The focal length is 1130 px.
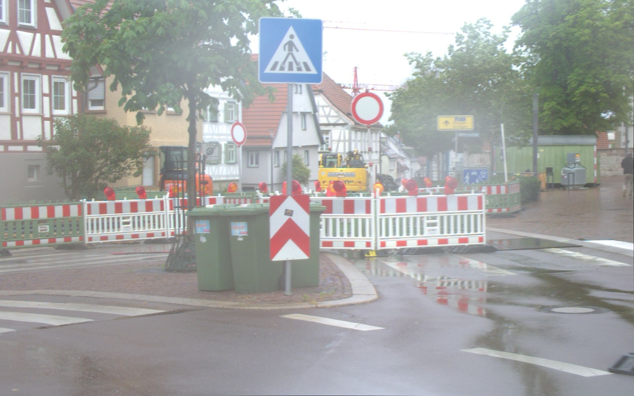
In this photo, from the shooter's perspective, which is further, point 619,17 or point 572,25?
point 619,17

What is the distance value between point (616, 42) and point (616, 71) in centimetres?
222

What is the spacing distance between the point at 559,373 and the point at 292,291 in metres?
12.0

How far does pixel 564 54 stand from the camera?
2317 inches

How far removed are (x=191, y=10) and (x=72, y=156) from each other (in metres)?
17.6

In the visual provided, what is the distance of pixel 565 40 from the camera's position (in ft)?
191

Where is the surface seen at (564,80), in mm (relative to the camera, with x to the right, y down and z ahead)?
(13350, -6041, 60458)

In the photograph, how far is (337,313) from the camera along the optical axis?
12689 mm

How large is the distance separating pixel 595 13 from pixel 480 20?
19.5 metres

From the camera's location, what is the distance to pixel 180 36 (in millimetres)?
16278

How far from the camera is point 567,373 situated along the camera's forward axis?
839 centimetres

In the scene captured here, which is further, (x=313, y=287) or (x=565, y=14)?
(x=565, y=14)

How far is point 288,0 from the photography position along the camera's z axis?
17334 millimetres

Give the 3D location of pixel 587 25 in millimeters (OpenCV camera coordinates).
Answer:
(14914, -9184, 61974)

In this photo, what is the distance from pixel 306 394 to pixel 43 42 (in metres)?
30.4

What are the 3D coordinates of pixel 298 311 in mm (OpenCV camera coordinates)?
(-295, 2079, 20150)

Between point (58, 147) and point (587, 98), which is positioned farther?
point (587, 98)

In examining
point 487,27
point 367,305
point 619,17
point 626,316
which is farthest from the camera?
point 619,17

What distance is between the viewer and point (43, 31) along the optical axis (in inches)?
1423

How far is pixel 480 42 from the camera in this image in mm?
40101

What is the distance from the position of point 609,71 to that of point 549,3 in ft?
16.0

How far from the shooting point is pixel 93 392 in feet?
25.6

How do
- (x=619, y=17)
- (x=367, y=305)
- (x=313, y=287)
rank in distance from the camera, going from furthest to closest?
(x=619, y=17) → (x=313, y=287) → (x=367, y=305)
